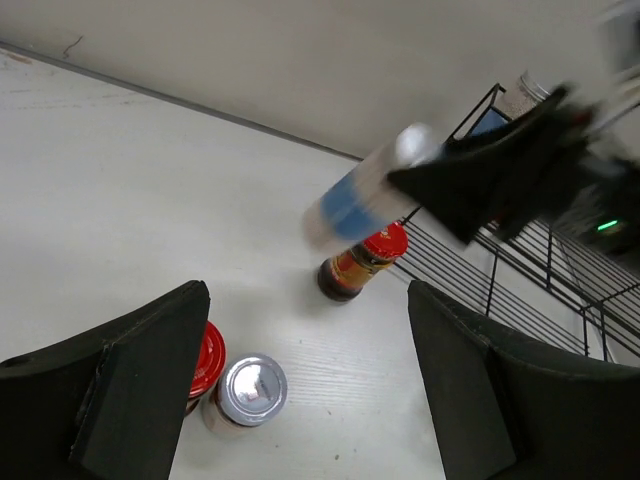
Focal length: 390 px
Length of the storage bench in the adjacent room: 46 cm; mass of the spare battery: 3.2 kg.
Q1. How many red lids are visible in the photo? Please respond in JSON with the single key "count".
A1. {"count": 2}

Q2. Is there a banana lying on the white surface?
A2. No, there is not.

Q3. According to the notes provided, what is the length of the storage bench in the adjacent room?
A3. 46 cm

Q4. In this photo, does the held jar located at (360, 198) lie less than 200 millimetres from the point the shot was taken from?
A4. No

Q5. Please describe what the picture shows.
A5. The picture shows a white surface with several jars on it, a black wire rack at the right, and a blurred dark gripper holding a container with a blue and white label, with two dark gripper fingers in the foreground.

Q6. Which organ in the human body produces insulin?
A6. The pancreas

